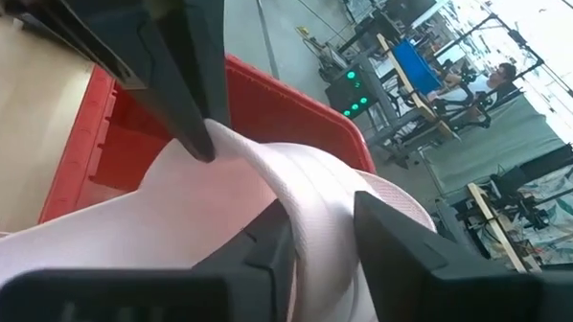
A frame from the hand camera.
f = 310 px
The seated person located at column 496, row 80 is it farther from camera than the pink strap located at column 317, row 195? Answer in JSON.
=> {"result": true}
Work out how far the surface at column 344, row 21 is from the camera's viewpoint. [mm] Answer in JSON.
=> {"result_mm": 5270}
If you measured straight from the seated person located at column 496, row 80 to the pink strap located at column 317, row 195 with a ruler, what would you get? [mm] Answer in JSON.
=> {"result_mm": 4711}
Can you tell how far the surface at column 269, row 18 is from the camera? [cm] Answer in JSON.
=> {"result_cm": 380}
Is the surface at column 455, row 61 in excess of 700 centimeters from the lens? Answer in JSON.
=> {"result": false}
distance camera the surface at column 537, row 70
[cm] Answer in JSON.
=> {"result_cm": 374}
